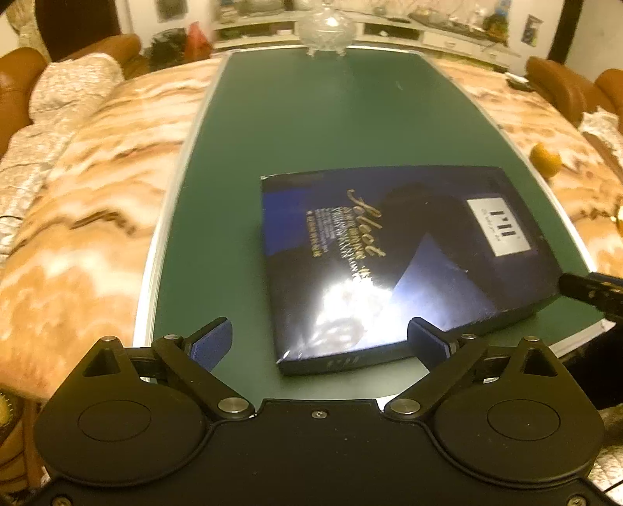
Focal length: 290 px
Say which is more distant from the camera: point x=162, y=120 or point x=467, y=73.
point x=467, y=73

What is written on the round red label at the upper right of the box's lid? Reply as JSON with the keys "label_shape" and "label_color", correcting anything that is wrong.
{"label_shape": "rectangular, not round", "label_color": "white, not red"}

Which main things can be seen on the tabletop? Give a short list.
green mat, flat box, orange round fruit, clear glass vessel

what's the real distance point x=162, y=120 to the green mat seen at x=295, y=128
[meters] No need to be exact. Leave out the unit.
0.28

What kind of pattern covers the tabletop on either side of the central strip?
It has a marble-like pattern of wavy cream, orange and brown streaks.

